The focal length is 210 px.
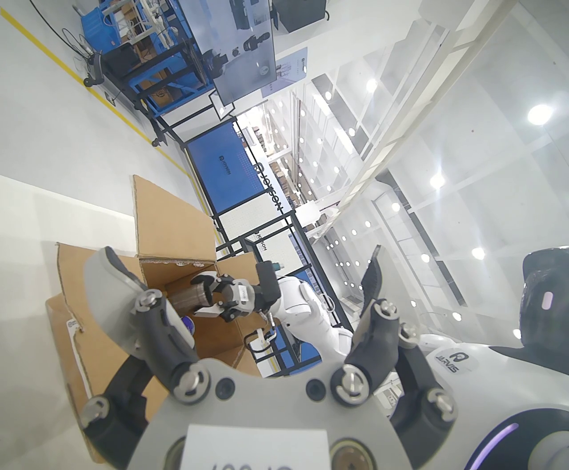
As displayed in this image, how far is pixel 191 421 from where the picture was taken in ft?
0.17

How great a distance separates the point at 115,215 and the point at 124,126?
2071 millimetres

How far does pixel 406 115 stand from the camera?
13.689 feet

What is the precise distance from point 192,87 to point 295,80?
183.2 cm

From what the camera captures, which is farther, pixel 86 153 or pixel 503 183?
pixel 503 183

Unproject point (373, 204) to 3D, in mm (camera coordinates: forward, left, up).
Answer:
(6327, -3049, 1025)

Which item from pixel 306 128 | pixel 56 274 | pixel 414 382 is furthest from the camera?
pixel 306 128

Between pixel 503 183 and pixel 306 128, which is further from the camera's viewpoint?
pixel 306 128

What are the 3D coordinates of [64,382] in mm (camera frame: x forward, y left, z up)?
(259, 279, -192)

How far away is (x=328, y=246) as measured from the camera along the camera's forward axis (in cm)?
654.0

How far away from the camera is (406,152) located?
515.4 cm

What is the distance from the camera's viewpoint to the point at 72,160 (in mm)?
1201

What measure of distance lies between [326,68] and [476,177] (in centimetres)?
357.3

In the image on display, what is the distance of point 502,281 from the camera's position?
404.7cm

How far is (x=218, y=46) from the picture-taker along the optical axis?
76.58 inches

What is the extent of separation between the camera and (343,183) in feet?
20.13

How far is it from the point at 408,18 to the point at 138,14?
13.142ft

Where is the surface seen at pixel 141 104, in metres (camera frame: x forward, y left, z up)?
(2.306, 1.474, 1.513)

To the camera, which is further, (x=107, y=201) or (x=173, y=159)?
(x=173, y=159)

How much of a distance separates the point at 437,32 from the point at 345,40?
1.77 meters

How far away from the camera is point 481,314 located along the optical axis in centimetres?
464.8

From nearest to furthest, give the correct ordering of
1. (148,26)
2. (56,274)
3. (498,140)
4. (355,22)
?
(56,274)
(148,26)
(355,22)
(498,140)

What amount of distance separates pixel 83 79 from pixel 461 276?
7239 millimetres
